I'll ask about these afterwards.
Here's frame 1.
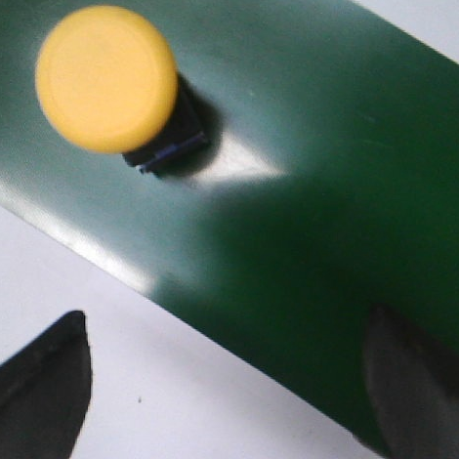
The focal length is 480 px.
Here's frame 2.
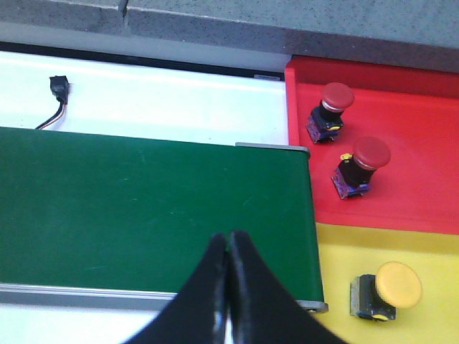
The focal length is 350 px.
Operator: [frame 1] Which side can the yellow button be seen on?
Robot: Left
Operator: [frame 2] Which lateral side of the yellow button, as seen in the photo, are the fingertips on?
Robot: Left
